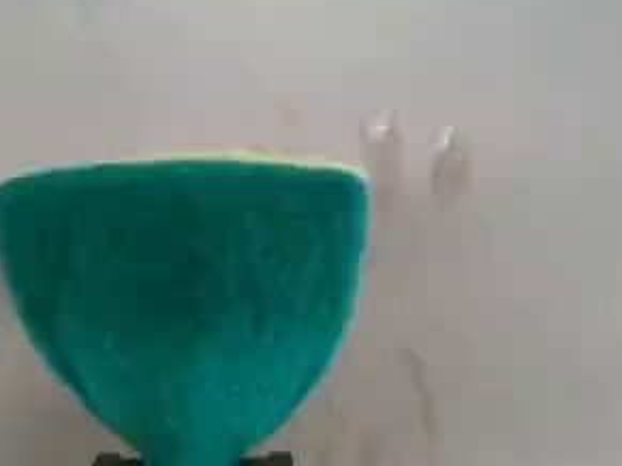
What is the depth value of the sponge @ 187,293? No need to be exact.
Looks like 5 in.

What's the depth of the point at 120,244 in this frame? No need to be exact.
The point at 120,244 sits about 5 in away.

Give the depth of the point at 424,276 relative to the camera. No need to be exact.
I'd estimate 10 in.

